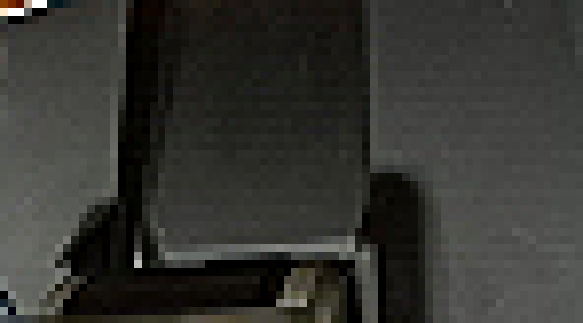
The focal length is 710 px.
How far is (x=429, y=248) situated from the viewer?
40.4cm

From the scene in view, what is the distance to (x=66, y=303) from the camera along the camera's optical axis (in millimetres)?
394

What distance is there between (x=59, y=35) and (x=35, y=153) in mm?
98

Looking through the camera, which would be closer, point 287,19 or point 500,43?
point 500,43

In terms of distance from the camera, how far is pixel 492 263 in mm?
392

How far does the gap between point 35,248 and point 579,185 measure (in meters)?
0.374

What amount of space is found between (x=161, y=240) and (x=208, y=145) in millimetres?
77

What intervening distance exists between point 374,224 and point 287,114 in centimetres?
12.3

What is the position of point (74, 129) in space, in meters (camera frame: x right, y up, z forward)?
(-0.162, 0.023, 0.538)

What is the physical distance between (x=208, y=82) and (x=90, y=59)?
0.304 feet

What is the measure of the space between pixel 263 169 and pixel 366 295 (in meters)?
0.155

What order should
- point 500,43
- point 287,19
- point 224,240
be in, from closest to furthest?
point 500,43
point 224,240
point 287,19

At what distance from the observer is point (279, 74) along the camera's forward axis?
0.521 meters

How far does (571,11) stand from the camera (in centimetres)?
41.8

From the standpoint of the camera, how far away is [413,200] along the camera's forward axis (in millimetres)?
416

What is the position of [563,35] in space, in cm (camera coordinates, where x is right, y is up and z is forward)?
(15.7, 7.3, 41.6)

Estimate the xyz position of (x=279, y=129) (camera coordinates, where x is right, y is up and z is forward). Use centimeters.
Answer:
(-0.8, 2.2, 50.2)

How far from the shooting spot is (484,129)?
41.6 cm

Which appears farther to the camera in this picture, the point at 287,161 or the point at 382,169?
the point at 287,161

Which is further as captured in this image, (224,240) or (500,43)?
(224,240)

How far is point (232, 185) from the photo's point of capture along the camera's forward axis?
0.502m

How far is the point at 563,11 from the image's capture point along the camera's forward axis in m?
0.419

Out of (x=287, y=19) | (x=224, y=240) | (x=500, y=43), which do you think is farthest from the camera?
(x=287, y=19)
